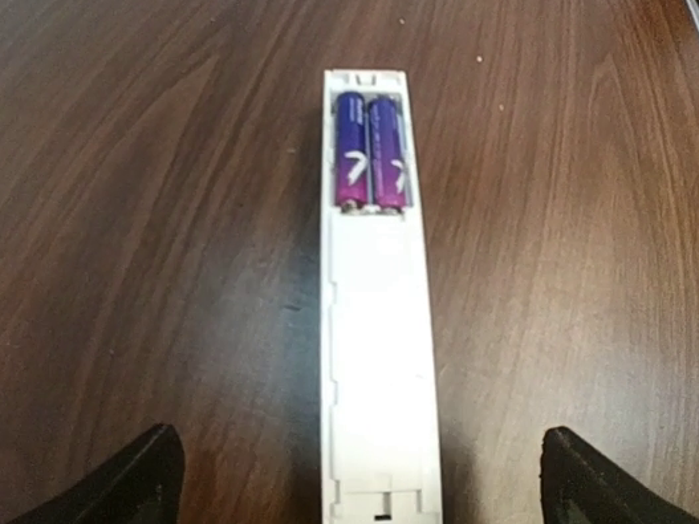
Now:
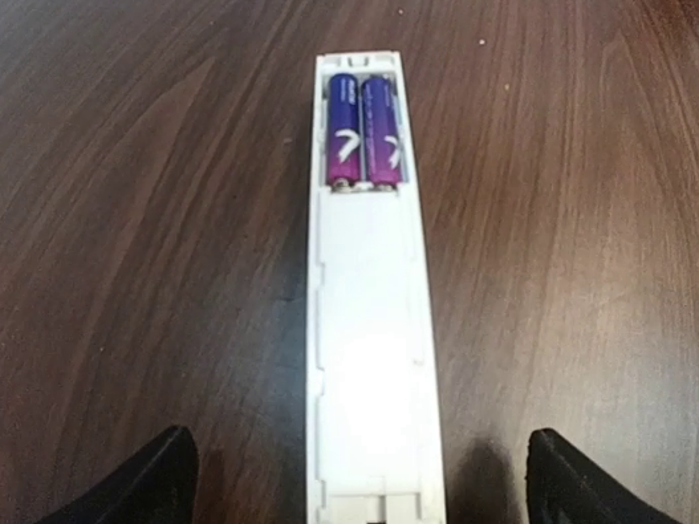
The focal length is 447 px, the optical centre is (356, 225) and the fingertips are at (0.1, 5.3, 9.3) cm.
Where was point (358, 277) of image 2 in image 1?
[367, 297]
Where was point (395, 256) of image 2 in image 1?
[401, 278]
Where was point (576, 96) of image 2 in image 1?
[565, 119]
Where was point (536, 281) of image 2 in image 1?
[520, 299]
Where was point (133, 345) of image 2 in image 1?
[143, 349]
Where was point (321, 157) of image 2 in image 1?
[331, 177]
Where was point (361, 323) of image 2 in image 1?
[370, 339]
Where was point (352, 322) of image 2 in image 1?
[363, 339]
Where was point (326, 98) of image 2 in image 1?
[335, 116]
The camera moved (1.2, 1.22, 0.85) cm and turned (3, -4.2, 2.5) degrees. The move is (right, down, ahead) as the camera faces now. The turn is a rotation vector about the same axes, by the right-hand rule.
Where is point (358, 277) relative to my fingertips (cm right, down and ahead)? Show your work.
Same point in image 1: (367, 297)
Lens distortion: small
Corrected for the turn = (367, 297) rotated by (-3, 4.2, -2.5) degrees = (404, 320)
Disparity in x = 404 - 358 = 46 px
Pixels from centre = 404 - 356 = 48 px
Depth = (focal length × move right - pixels from centre × move ahead) / disparity = (447 × 1.2 - 48 × 0.85) / 46 = (536.4 - 40.8) / 46 = 495.6 / 46 = 10.8 cm
Right of the camera = (x - centre x) × depth / focal length = (358 - 356) × 10.8 / 447 = 0.0 cm
Down from the camera = (y - centre y) × depth / focal length = (277 - 225) × 10.8 / 447 = 1.3 cm
Offset = (right, down, depth) - fingertips = (0.0, 1.3, 10.8) - (0.1, 5.3, 9.3) = (-0.1, -4.0, 1.5) cm
Between the fingers? no
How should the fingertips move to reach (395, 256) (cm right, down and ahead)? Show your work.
Same point in image 1: (401, 278)
Lens distortion: small
Corrected for the turn = (401, 278) rotated by (-3, 4.2, -2.5) degrees = (438, 300)
Disparity in y = 300 - 256 = 44 px
Pixels from centre = 300 - 225 = 75 px
Depth = (focal length × move down - pixels from centre × move ahead) / disparity = (447 × 1.22 - 75 × 0.85) / 44 = (545.34 - 63.75) / 44 = 481.59 / 44 = 10.9 cm
Right of the camera = (x - centre x) × depth / focal length = (395 - 356) × 10.9 / 447 = 1.0 cm
Down from the camera = (y - centre y) × depth / focal length = (256 - 225) × 10.9 / 447 = 0.8 cm
Offset = (right, down, depth) - fingertips = (1.0, 0.8, 10.9) - (0.1, 5.3, 9.3) = (0.9, -4.5, 1.6) cm
Between the fingers? no
